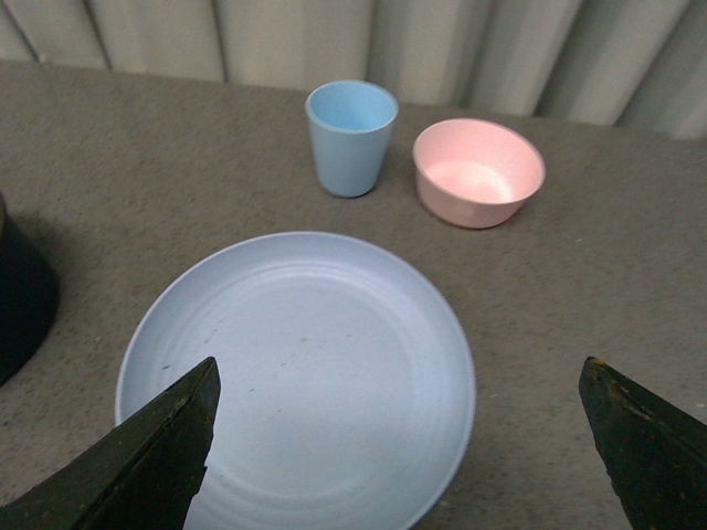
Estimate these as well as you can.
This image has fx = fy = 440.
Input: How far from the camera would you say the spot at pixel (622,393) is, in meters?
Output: 0.085m.
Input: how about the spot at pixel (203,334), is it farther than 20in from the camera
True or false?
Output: False.
